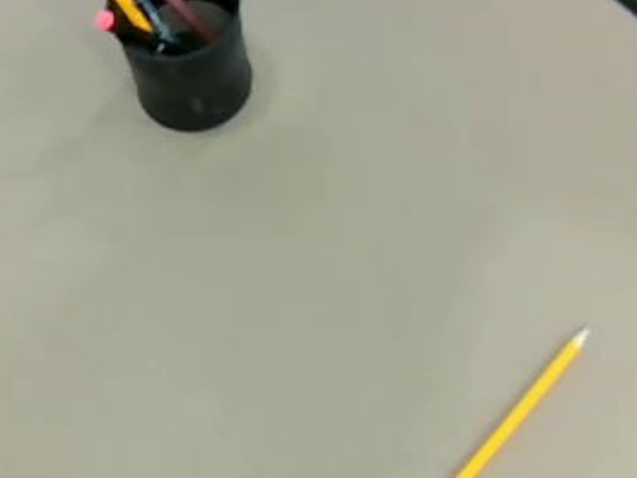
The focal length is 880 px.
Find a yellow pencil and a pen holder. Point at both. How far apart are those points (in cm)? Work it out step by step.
Yellow pencil: pixel (568, 353), depth ≈ 51.5 cm
Pen holder: pixel (191, 80), depth ≈ 53.4 cm
Offset across the image ≈ 29.0 cm
Depth offset = 53.4 - 51.5 = 1.9 cm
Total distance = √(offset across the image² + depth offset²) = √(29.0² + 1.9²) = 29.1 cm
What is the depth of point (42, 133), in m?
0.61
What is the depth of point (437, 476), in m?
0.51
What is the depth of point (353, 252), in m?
0.56
